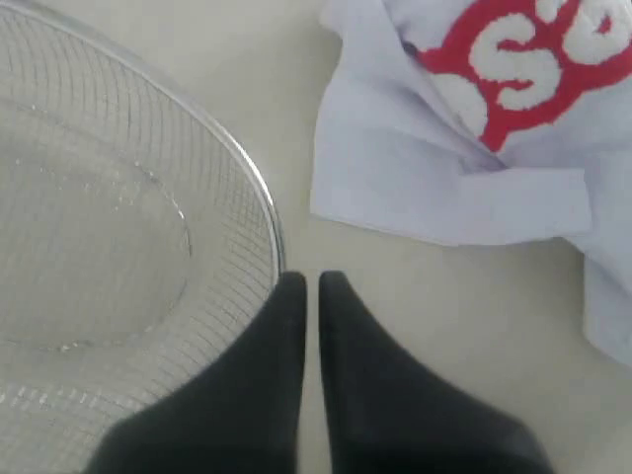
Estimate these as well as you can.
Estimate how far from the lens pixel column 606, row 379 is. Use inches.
About 12.4 in.
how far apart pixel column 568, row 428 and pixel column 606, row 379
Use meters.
Estimated: 0.040 m.
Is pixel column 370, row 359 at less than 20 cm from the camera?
yes
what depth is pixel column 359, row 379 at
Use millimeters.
Its depth is about 74 mm.
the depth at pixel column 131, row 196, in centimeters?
Around 28.3 cm.
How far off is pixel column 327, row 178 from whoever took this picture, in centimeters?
Maybe 29.3 cm.
